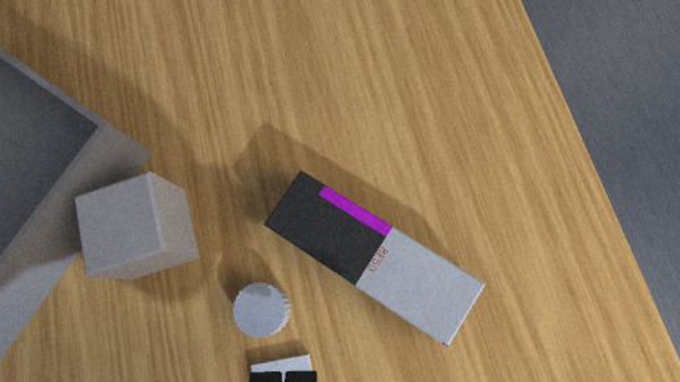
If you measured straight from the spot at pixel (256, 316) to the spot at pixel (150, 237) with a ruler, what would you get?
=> 2.0in
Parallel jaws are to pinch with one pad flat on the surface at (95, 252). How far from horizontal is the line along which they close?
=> 90 deg
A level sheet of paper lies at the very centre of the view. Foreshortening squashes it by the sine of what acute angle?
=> 75 deg
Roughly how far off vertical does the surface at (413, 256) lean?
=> 90 deg
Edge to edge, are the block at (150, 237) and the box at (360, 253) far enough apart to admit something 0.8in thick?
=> yes
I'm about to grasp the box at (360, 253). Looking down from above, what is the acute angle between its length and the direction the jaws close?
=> 35 deg
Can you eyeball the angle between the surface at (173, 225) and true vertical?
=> 0 deg
